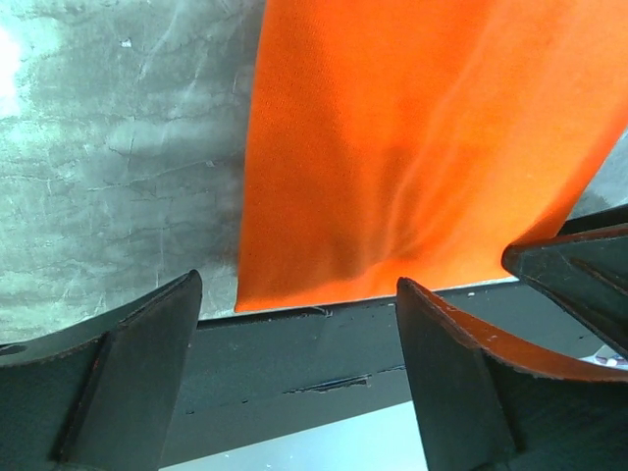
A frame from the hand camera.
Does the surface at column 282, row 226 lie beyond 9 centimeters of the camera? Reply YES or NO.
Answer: YES.
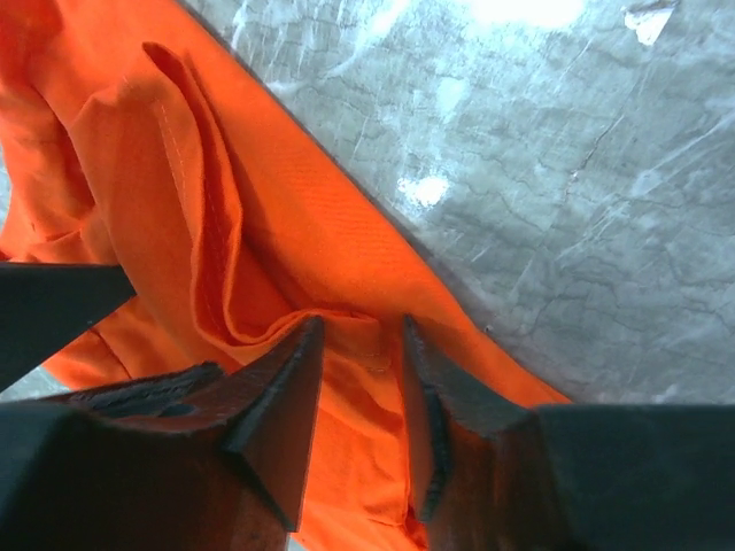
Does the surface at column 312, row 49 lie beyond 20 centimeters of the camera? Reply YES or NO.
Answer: NO.
